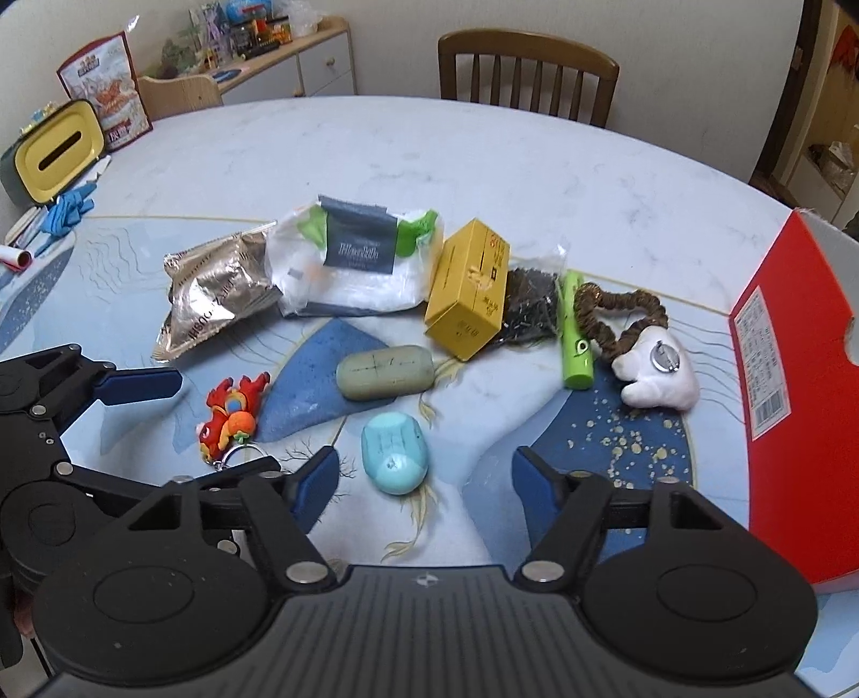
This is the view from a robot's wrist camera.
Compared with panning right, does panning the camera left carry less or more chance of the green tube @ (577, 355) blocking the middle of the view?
less
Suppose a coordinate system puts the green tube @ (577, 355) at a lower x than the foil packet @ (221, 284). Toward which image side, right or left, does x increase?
left
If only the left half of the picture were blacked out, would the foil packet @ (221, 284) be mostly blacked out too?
yes
